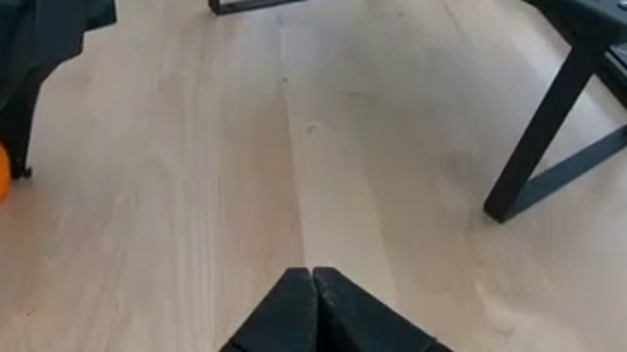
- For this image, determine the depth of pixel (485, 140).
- Approximately 45.4 centimetres.
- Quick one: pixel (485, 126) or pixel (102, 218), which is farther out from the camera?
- Pixel (485, 126).
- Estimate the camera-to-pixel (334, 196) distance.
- Approximately 36.6 centimetres.
